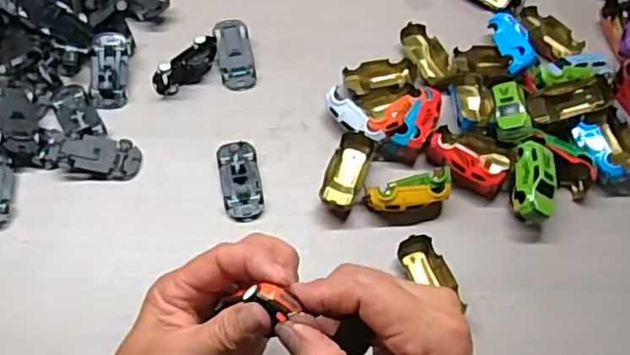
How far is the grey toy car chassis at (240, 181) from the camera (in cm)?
45.5
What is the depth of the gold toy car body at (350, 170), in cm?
45.6
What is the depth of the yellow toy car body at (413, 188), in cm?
44.6
